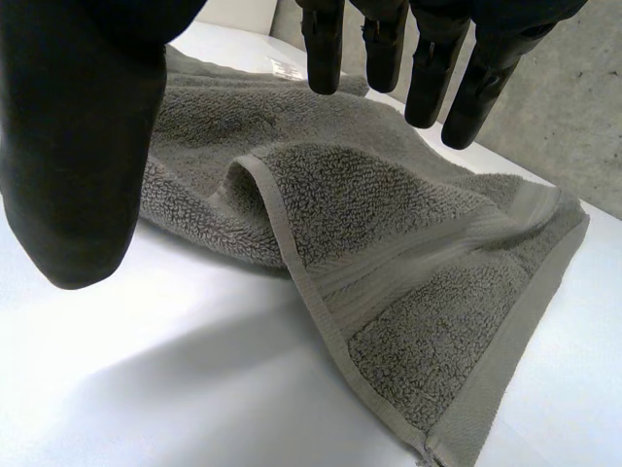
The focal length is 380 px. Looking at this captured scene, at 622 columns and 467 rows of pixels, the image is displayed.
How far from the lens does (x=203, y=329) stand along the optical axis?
0.17 metres

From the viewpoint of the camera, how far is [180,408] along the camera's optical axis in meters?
0.14

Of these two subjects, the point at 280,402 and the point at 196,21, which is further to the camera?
the point at 196,21

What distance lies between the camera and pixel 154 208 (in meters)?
0.20

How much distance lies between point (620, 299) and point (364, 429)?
0.995 feet

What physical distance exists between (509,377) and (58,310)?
21.5cm

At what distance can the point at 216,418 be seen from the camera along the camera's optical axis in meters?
0.14

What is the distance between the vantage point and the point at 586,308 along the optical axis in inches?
11.35

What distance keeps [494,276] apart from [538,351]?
0.05 m

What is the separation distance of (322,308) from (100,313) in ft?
0.31

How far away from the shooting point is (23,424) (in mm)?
120

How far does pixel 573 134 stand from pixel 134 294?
2.160ft

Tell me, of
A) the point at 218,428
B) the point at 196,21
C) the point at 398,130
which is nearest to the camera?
the point at 218,428

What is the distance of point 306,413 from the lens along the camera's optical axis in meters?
0.15

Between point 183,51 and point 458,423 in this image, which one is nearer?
point 458,423

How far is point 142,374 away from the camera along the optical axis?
0.14 m

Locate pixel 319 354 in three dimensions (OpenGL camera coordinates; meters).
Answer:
(0.005, -0.056, -0.173)

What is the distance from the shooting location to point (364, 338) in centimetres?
18.5

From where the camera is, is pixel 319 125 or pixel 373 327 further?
pixel 319 125

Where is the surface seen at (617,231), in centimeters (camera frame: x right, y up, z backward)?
(40.5, -0.1, -49.5)

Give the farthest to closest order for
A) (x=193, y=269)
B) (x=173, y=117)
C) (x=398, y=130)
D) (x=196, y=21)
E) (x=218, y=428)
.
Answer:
(x=196, y=21) → (x=398, y=130) → (x=173, y=117) → (x=193, y=269) → (x=218, y=428)

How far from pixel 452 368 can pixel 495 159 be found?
533 millimetres

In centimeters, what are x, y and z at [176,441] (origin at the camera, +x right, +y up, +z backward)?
(-4.4, -7.1, -12.8)
